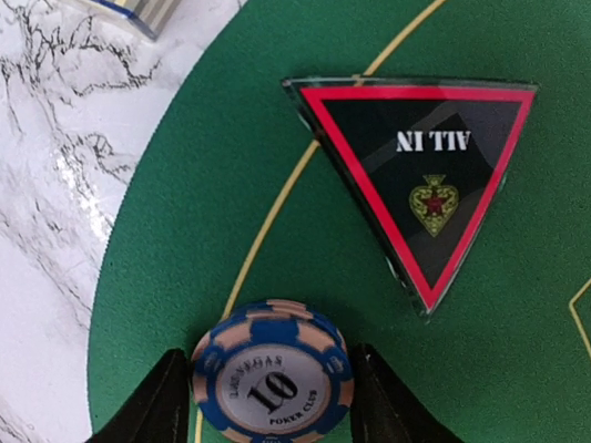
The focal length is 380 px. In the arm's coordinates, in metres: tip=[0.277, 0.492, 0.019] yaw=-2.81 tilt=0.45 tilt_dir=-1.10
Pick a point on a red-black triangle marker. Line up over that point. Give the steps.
Red-black triangle marker: at (421, 150)
Where the gripper would land: (270, 367)
Error right in the picture ≈ 0.036 m
Error up in the picture ≈ 0.058 m
Picture right, in the arm's axes = (cos(yaw), sin(yaw)) = (cos(-2.81), sin(-2.81)) = (-0.946, -0.326)
Picture up, in the arm's axes = (-sin(yaw), cos(yaw)) = (0.326, -0.946)
Move = error right × picture right + error up × picture up = 0.036 × (-0.946, -0.326) + 0.058 × (0.326, -0.946) = (-0.015, -0.067) m
Goal = tip + move = (0.277, 0.492) + (-0.015, -0.067) = (0.262, 0.425) m
Distance to move = √((-0.015)² + (-0.067)²) = 0.069 m
Lined up before the move (within 0.02 m)? 0.069 ≥ 0.02, so no
